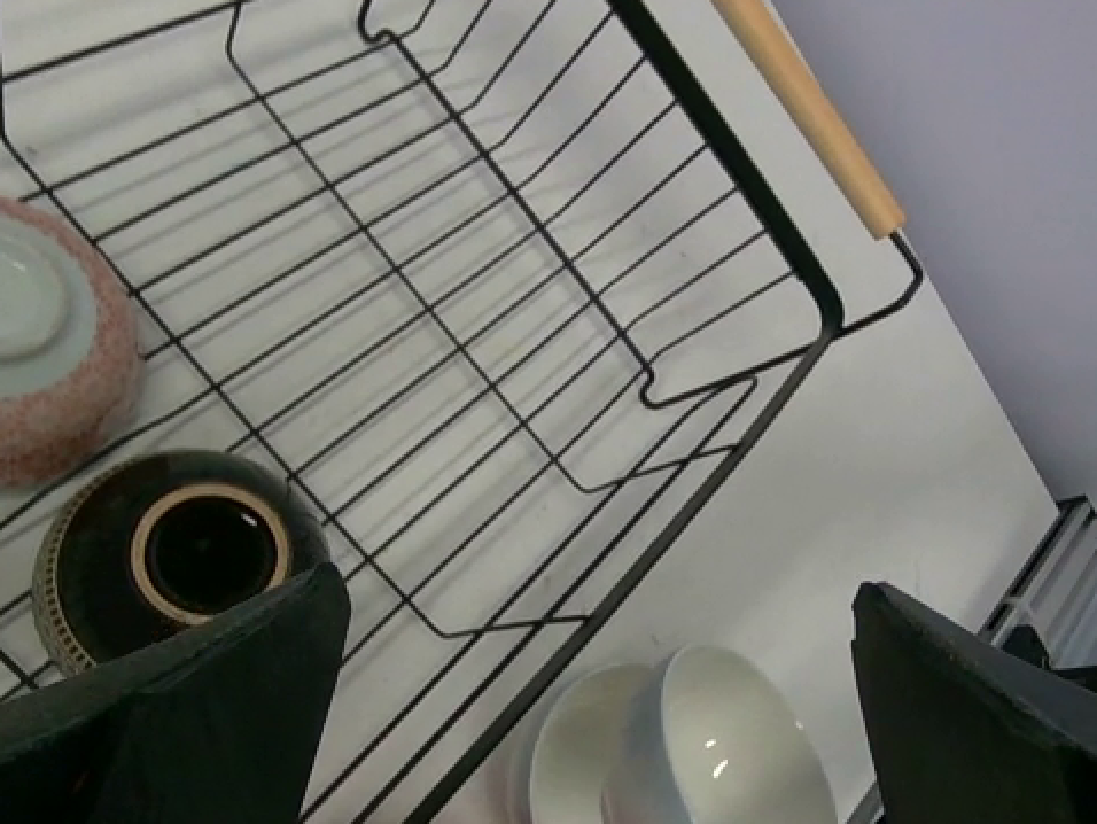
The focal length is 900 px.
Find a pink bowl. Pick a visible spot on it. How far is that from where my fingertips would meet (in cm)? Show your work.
Where the fingertips would meet: at (596, 597), depth ≈ 14.9 cm
Pink bowl: at (21, 363), depth ≈ 31.6 cm
Forward = object depth − fingertip depth = 31.6 − 14.9 = 16.7 cm
Right of the fingertips ≈ -21.1 cm
Down from the fingertips ≈ -6.2 cm
Total distance = √(forward² + right² + down²) = √(16.7² + (-21.1)² + (-6.2)²) = 27.6 cm
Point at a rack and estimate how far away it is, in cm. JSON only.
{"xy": [460, 265], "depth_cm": 51.8}
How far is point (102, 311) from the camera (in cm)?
34.1
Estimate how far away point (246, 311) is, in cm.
43.7
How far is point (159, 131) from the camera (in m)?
0.43
